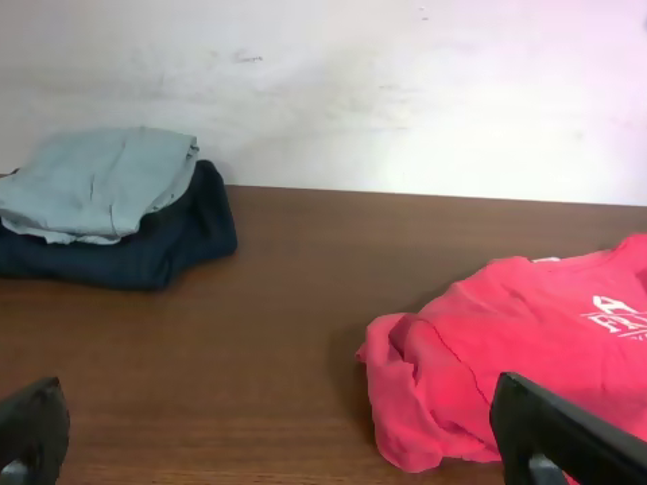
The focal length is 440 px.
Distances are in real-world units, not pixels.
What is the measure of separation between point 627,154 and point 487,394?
1.721 feet

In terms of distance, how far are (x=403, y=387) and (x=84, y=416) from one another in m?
0.206

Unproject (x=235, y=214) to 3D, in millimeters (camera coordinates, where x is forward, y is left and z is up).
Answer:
(541, 111, 35)

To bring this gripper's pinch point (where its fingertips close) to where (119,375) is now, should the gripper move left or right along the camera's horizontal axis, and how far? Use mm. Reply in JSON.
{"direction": "left", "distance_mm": 138}

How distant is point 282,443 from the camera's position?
27.4 cm

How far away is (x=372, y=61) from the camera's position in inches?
21.76

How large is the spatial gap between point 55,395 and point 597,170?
2.398ft

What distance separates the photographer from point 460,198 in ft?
2.137

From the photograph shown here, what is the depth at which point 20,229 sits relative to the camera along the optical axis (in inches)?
14.77

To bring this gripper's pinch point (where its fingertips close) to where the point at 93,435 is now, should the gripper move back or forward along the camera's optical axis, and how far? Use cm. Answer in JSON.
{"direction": "forward", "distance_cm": 16.5}

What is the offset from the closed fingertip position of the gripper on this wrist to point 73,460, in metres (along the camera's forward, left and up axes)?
(0.149, 0.138, -0.095)

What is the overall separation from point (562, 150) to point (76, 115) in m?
0.664

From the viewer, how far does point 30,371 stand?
0.968 feet

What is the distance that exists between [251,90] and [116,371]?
38.8 cm

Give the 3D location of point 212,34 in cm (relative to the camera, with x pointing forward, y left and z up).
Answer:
(52.0, 13.6, 25.3)

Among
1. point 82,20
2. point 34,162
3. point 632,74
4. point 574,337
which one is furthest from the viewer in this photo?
point 632,74

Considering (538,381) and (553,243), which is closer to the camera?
(538,381)

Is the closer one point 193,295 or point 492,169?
point 193,295

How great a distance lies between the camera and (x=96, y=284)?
1.246 feet

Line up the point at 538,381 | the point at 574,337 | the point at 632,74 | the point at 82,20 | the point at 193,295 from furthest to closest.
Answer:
the point at 632,74 > the point at 82,20 > the point at 193,295 > the point at 574,337 > the point at 538,381

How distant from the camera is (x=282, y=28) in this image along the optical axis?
1.721ft

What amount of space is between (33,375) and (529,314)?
38.7cm

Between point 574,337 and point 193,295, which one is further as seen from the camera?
point 193,295

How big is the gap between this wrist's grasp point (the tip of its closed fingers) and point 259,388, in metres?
0.228

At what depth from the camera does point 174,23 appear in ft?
1.674

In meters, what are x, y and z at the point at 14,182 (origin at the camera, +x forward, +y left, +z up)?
(0.390, 0.296, 0.058)

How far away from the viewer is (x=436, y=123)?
599mm
